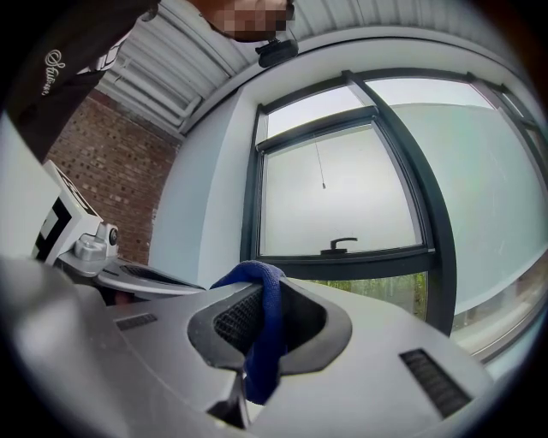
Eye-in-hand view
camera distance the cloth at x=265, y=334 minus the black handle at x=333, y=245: -46.1 cm
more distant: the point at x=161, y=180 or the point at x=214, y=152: the point at x=161, y=180
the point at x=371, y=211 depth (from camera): 50.1 cm
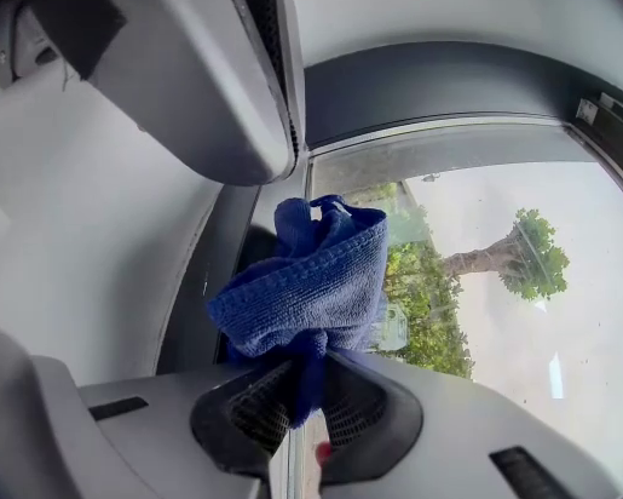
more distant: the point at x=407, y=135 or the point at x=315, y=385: the point at x=407, y=135
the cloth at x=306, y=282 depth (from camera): 7.4 cm
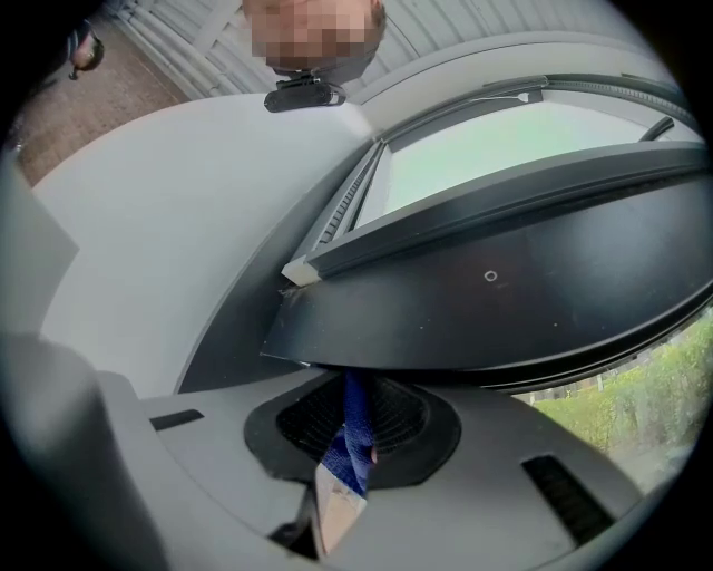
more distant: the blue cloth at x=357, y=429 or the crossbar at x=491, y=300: the blue cloth
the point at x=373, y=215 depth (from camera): 24.4 cm
